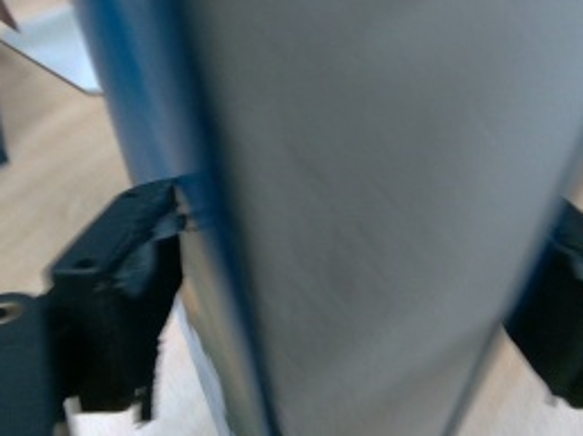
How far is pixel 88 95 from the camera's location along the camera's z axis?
0.979 ft

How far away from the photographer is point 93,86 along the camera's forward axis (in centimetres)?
30.0

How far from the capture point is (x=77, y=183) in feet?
0.80

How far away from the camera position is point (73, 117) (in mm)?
284

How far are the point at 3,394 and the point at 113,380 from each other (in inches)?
0.80

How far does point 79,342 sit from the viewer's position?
7.2cm

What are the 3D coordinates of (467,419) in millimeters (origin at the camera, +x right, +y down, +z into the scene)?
(56, 64, 153)

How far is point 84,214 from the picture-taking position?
0.748 ft

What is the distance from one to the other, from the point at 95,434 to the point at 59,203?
0.12 m

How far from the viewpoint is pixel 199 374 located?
16.5 cm

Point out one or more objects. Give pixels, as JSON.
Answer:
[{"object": "page block", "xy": [363, 180]}]

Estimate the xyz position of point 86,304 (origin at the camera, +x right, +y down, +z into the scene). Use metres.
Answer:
(-0.029, 0.013, 0.070)

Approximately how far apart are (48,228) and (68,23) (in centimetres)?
21.1

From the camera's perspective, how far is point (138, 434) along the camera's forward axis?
0.16 m

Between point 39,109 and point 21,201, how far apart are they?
0.08m
